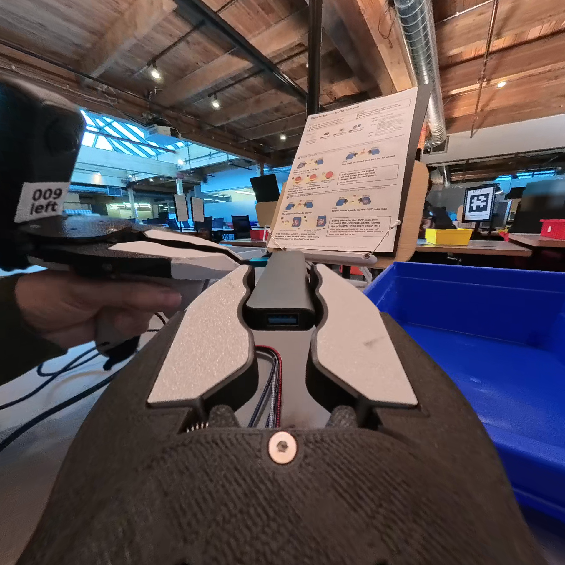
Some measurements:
Camera-to-point at [242, 290] range? Use mm. Say it as you would aloud.
One hundred five millimetres.
Camera-to-point at [465, 11] range? Use mm. Say it as you would aloud.
Two thousand nine hundred sixty-eight millimetres.
Ranking the point at [524, 294] and the point at [435, 70] by distance from the camera, which comes out farther?
The point at [435, 70].
Find the distance between the point at [484, 330] and the camera. Use mm. Say it as you would aloud.
Three hundred forty-five millimetres.
Estimate how far from the lens the point at [508, 298] is. Use mm. Say it as you would aloud.
Three hundred twenty-six millimetres.
Estimate depth: the point at [536, 42]. Use mm. Say it as you would aloud.
Three thousand four hundred eighty-two millimetres.
How far would I have to move to get from the point at [484, 330] to the point at [465, 11] in a straight line? Use mm. Say it as you would aloud.
Four thousand seven hundred eighty-five millimetres.
For the log: distance between the point at [524, 294] and the point at [536, 42]? Use mm. Say it as you would aloud.
Five thousand eight hundred forty-seven millimetres.
